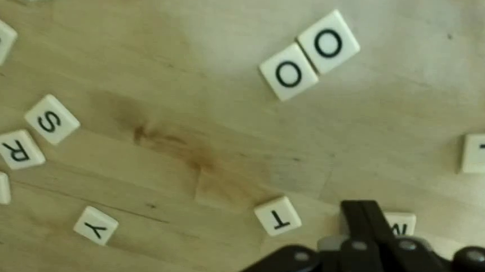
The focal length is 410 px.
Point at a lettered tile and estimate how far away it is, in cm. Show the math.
Position in the image: (327, 41)
Opposite edges: (308, 56), (350, 29)
Size in pixels = √((350 - 308)² + (56 - 29)²) = 50 px
True size ≈ 1.9 cm
Distance from the camera = focal length · true size / size in pixels = 410 · 1.9 / 50 = 15.6 cm
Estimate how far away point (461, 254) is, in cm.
12.2
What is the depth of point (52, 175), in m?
0.215
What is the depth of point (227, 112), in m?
0.188
